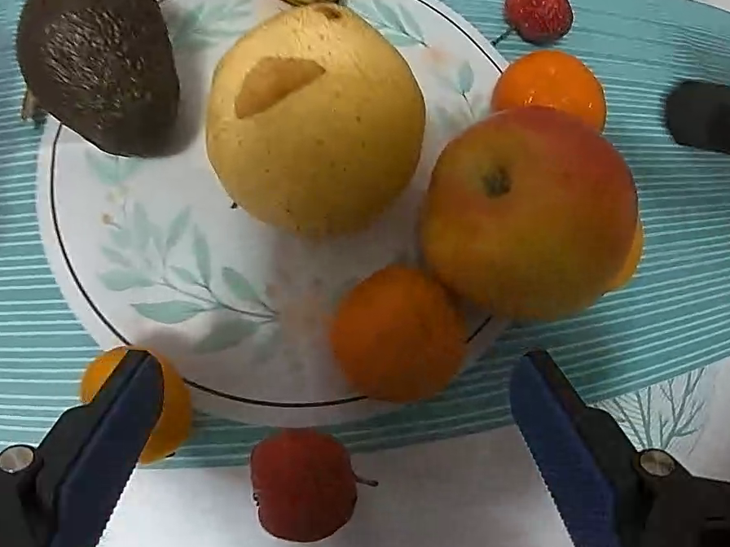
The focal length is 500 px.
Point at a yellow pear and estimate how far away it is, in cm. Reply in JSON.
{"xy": [314, 121], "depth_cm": 12.8}
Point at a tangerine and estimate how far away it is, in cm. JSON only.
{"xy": [400, 333], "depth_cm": 13.2}
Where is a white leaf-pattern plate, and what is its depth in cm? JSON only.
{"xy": [139, 260], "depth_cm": 16.4}
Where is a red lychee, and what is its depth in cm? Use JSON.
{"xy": [303, 483], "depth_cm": 11.7}
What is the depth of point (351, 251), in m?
0.173
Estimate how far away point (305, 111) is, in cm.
12.9
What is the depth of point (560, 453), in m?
0.084
